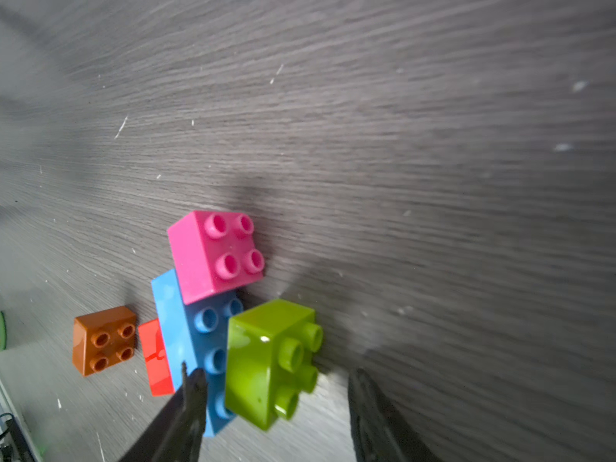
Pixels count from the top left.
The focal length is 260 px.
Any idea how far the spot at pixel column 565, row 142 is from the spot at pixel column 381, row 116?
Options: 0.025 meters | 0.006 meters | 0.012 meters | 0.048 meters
0.048 meters
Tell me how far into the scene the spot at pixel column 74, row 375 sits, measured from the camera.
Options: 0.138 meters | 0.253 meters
0.253 meters
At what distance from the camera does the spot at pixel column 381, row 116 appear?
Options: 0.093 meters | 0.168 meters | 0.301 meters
0.093 meters
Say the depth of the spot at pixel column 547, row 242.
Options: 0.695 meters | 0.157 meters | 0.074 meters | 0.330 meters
0.074 meters
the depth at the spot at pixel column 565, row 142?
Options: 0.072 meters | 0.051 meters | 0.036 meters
0.072 meters
